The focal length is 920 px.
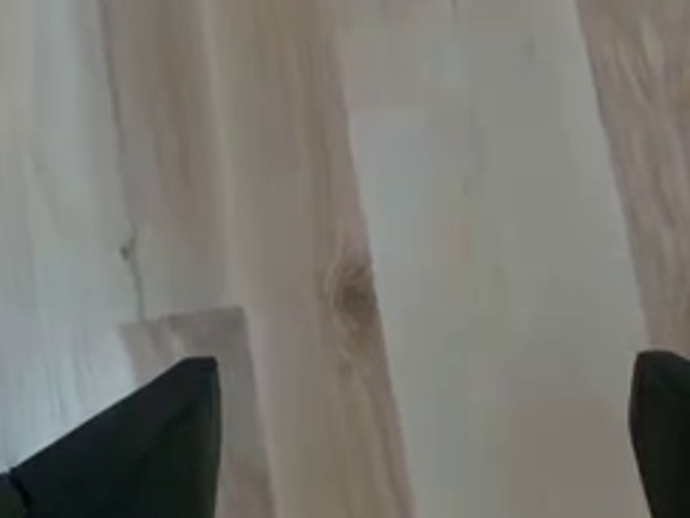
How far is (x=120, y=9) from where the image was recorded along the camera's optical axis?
0.31 metres

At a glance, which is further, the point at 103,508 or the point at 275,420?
the point at 275,420

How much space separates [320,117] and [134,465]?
0.804ft

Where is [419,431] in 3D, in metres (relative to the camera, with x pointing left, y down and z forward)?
(-0.024, 0.056, 0.297)

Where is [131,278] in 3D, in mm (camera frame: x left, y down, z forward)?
(70, 6, 300)

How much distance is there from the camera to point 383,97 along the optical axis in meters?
0.32

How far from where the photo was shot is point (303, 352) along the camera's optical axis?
299mm

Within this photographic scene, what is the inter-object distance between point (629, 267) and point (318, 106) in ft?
0.39

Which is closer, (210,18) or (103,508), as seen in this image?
(103,508)

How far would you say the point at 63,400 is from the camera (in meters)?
0.29

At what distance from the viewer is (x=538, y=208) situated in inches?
12.26

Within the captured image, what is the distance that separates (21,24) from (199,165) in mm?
79

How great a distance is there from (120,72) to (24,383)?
108 millimetres

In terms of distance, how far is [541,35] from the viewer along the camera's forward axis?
0.32m

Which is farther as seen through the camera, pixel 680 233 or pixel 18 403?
pixel 680 233

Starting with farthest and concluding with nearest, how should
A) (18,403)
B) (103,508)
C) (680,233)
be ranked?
(680,233) → (18,403) → (103,508)

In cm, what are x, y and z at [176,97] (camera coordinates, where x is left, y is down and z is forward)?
(5.7, -5.5, 31.1)

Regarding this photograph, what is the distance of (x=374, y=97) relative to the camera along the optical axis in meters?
0.32

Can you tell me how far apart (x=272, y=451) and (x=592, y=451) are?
104mm

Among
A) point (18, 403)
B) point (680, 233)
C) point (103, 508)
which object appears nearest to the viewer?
point (103, 508)

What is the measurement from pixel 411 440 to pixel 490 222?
0.08 m

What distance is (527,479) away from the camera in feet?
0.97

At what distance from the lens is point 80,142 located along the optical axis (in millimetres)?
306
